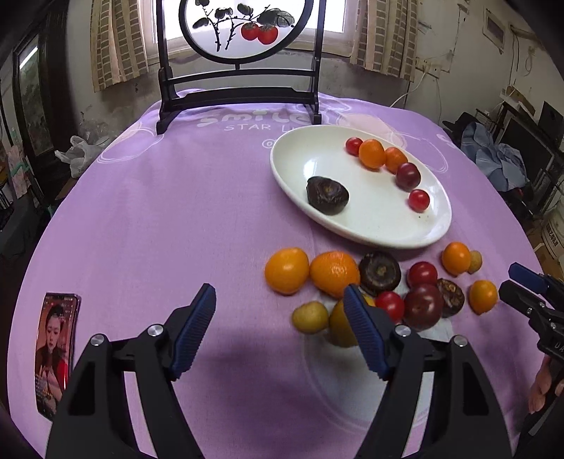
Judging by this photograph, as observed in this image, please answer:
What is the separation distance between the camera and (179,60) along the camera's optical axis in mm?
738

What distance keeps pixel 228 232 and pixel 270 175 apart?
0.106 m

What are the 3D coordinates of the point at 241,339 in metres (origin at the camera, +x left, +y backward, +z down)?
(0.029, -0.153, 0.083)

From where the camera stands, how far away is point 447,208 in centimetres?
22.1

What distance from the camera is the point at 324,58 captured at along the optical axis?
782 mm

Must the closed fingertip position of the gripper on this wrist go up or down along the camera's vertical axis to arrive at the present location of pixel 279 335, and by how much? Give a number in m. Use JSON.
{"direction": "down", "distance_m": 0.046}

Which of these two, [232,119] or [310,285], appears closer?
[310,285]

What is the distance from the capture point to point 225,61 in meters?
0.353

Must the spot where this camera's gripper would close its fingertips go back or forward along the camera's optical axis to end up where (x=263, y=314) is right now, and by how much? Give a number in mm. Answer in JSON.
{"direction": "forward", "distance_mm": 37}

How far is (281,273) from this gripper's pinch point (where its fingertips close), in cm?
3.2

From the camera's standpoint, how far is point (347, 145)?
319mm

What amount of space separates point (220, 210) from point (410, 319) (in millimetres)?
220

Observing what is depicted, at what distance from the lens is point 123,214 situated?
22.6 cm

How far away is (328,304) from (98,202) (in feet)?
1.084

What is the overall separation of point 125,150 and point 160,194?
195 mm

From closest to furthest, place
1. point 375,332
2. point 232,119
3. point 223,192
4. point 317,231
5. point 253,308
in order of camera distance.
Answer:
point 375,332, point 253,308, point 317,231, point 223,192, point 232,119

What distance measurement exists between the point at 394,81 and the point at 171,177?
1.188 meters

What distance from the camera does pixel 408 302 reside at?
15.0 centimetres

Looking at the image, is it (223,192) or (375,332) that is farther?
(223,192)

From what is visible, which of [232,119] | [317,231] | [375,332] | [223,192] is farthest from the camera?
[232,119]

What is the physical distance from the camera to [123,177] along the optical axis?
0.892ft

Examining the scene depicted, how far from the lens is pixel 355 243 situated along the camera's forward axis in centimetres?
21.5

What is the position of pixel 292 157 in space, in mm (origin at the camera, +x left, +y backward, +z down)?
(-19, -287, -104)

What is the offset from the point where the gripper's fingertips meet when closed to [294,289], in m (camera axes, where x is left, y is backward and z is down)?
(-0.012, -0.037, 0.010)

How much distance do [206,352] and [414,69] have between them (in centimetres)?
121.9

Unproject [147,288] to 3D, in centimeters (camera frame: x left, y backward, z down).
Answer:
(12.3, -17.2, 5.3)

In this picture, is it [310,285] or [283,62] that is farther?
[283,62]
